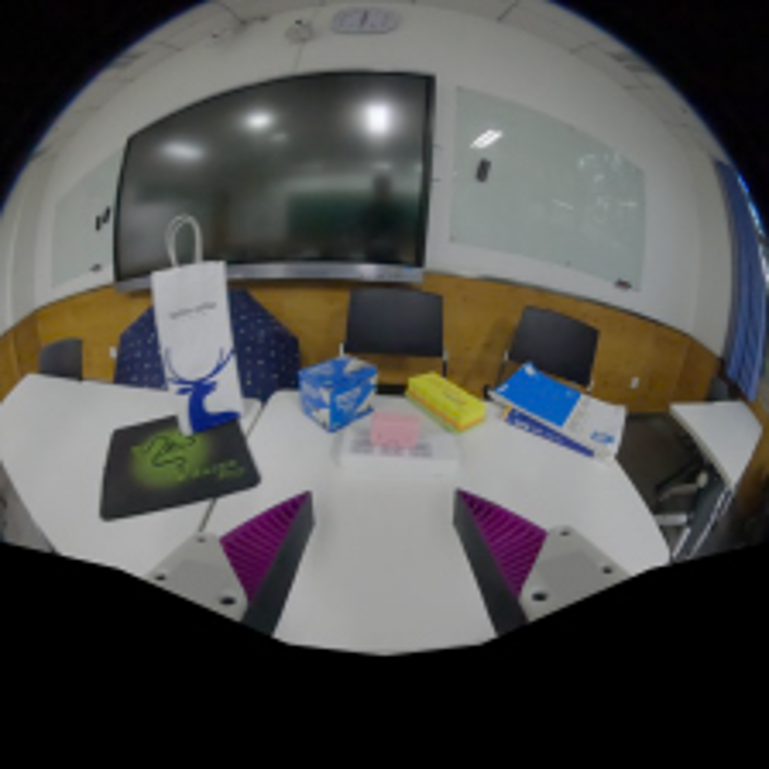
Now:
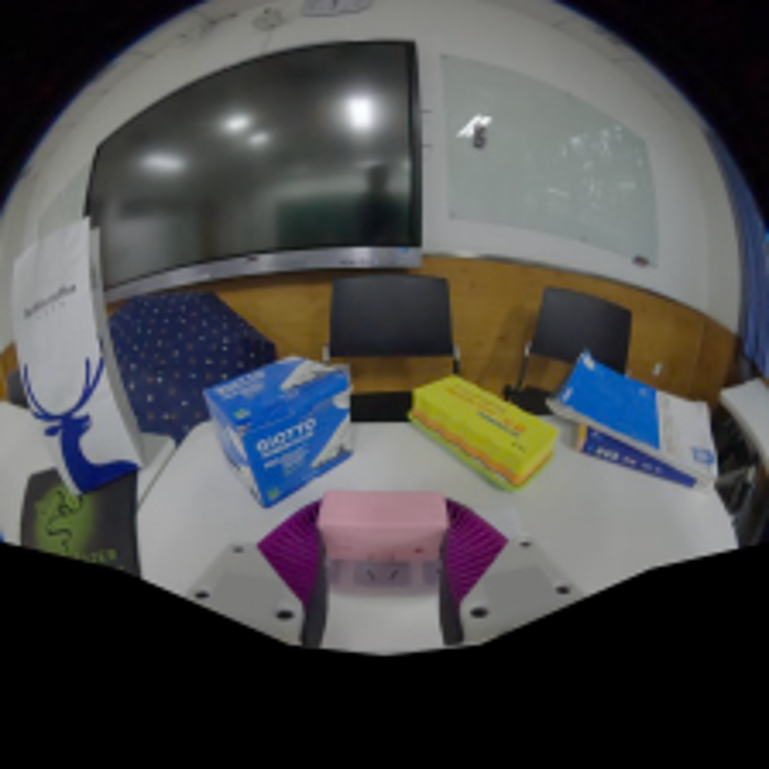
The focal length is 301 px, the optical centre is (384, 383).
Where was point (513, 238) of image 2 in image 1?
[503, 261]
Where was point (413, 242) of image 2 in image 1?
[418, 262]
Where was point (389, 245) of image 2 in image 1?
[396, 263]
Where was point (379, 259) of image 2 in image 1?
[387, 274]
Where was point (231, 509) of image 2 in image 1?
[310, 434]
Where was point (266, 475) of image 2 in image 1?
[336, 414]
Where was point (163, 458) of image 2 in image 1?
[255, 411]
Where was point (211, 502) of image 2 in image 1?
[297, 431]
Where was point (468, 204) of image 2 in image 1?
[467, 230]
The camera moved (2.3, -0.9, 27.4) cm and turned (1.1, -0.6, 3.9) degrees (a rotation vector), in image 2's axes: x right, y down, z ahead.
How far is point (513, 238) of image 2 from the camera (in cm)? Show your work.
Match in image 1: (503, 261)
Lens distortion: too large to triangulate
Depth ≈ 117.1 cm
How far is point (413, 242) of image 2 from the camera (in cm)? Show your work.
Match in image 1: (418, 262)
Lens distortion: too large to triangulate
Depth ≈ 106.6 cm
